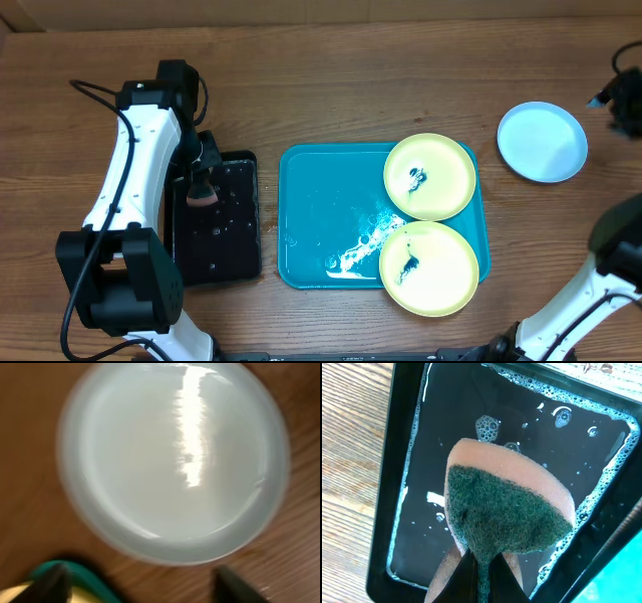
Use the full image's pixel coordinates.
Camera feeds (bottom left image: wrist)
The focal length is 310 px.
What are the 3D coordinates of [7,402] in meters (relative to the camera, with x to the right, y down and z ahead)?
(-0.154, -0.081, 0.293)

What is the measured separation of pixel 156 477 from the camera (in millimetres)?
275

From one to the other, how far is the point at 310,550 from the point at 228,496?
7.9cm

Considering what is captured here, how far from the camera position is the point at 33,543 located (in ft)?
1.121

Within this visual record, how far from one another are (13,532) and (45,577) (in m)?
0.301

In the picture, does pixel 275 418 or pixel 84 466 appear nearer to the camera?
pixel 275 418

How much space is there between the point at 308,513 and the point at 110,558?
0.622 ft

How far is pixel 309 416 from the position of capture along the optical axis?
231 mm

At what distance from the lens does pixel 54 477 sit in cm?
30.7

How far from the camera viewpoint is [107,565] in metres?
0.324

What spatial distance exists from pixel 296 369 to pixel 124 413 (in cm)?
13.8

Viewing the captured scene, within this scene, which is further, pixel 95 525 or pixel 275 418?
pixel 95 525

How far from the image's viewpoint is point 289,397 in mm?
230

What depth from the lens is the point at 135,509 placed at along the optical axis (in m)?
0.288

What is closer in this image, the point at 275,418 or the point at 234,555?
the point at 275,418

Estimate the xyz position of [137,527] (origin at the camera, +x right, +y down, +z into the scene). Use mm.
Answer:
(-22, 42, 293)

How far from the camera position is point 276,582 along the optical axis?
281mm
